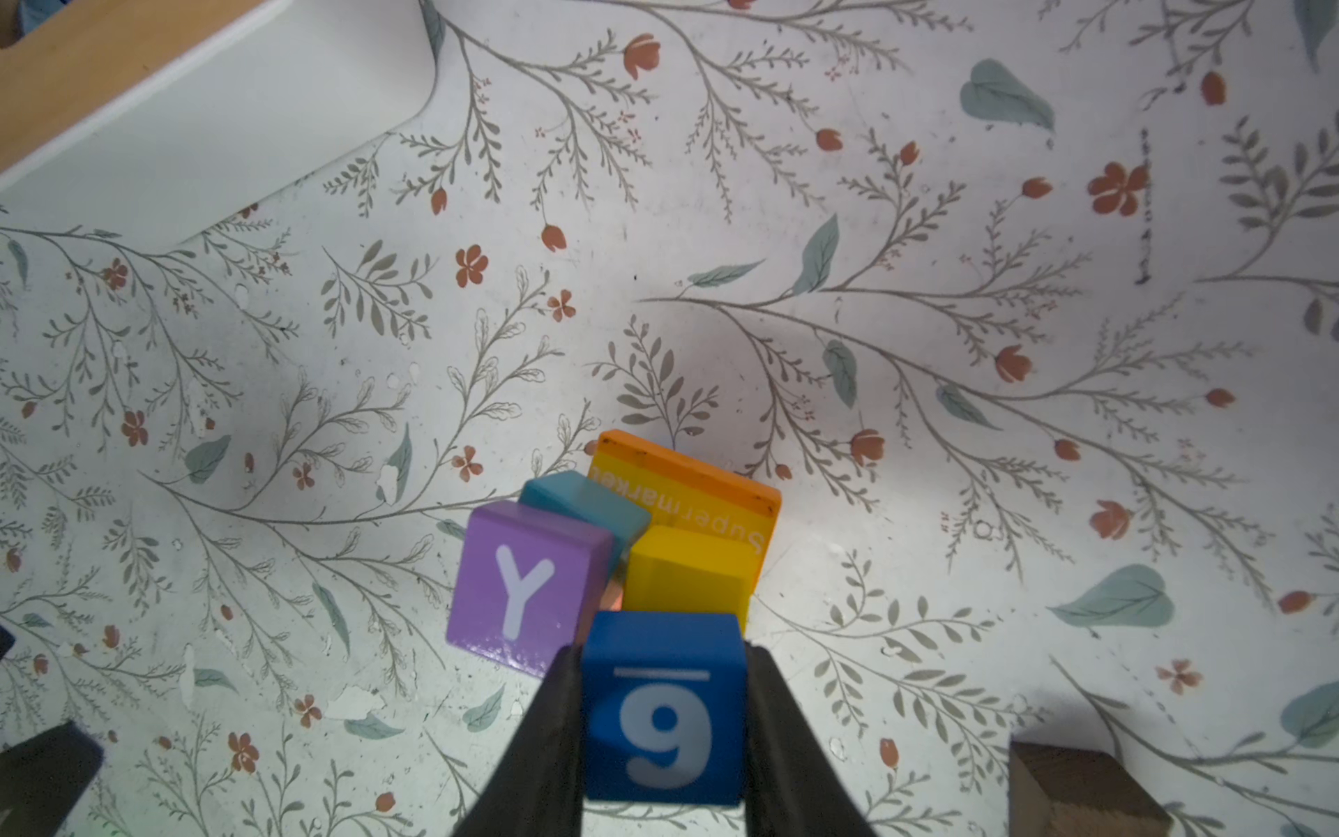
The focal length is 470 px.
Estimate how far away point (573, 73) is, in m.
0.190
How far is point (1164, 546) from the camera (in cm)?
14.9
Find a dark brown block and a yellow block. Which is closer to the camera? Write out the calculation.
Dark brown block: pixel (1076, 794), depth: about 13.7 cm
Yellow block: pixel (690, 570), depth: about 10.8 cm
Comparison: 10.8 < 13.7
Closer: yellow block
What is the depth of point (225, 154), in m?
0.191
